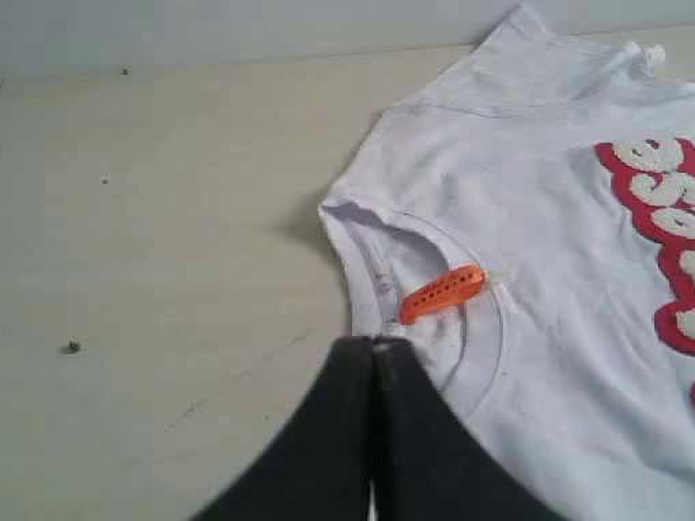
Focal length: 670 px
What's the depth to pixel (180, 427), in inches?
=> Roughly 13.1 in.
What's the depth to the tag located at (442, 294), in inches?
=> Roughly 14.1 in.
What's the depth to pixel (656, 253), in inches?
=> Roughly 15.2 in.
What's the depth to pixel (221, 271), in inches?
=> Roughly 16.3 in.
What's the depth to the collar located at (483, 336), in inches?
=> Roughly 13.8 in.
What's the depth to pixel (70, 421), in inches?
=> Roughly 13.5 in.
